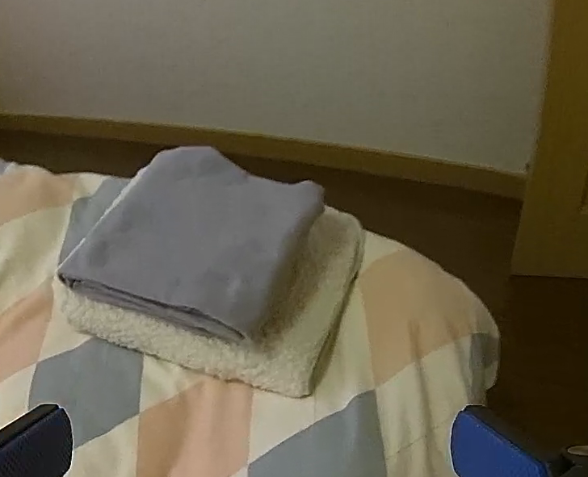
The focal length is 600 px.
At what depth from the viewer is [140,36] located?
1.672 m

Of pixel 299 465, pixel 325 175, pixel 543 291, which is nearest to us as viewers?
pixel 299 465

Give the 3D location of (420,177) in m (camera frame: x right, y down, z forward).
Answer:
(0.351, -0.170, 1.657)

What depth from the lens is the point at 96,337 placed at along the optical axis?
637mm

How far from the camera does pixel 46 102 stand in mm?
2006

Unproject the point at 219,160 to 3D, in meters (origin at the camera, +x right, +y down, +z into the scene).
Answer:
(-0.082, -0.087, 0.664)

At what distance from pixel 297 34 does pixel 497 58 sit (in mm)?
507

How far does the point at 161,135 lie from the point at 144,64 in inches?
10.01

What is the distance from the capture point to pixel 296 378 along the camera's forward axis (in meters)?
0.535

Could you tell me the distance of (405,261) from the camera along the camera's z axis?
2.163 feet

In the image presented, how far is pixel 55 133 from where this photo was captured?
2.080 meters

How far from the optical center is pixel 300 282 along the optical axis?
0.601 meters

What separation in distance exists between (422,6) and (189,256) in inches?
40.95

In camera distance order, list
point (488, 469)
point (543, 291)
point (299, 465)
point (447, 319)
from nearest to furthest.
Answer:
point (488, 469) < point (299, 465) < point (447, 319) < point (543, 291)

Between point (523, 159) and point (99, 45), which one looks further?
point (99, 45)

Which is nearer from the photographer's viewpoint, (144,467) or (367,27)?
(144,467)

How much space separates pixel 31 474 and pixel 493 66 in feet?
4.790

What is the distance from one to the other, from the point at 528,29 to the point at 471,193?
0.498 meters

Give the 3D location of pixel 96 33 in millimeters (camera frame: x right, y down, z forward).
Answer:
(-595, -637, 1713)

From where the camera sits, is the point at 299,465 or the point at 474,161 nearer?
the point at 299,465

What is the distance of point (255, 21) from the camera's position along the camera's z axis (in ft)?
4.983

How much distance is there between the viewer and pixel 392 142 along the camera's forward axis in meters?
1.647

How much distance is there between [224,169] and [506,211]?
1.101 metres
